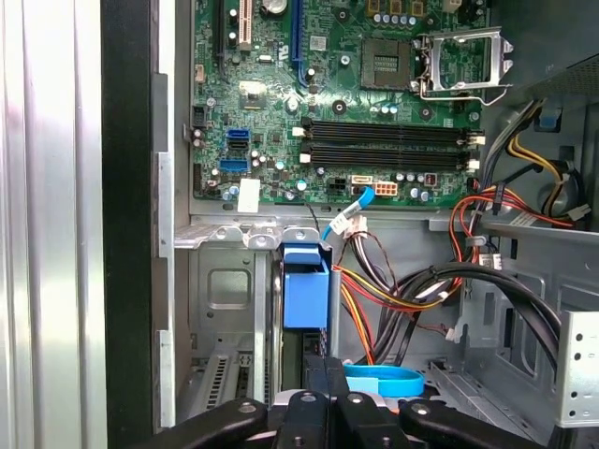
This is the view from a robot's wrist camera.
Input: Could you tell me how far apart the spot at pixel (129, 40) and the spot at pixel (558, 383) really are?
Output: About 25.6 cm.
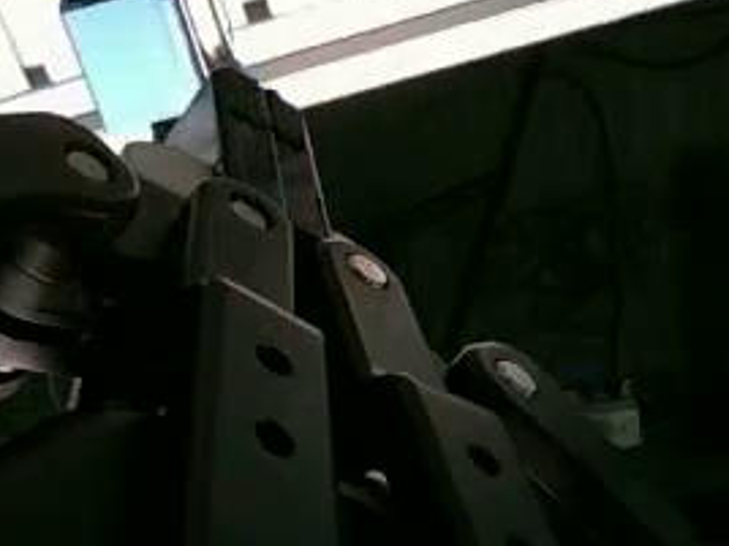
Input: Could you tell me how far apart the spot at pixel (374, 188) and the spot at pixel (417, 297) really are?
Output: About 19.3 cm.
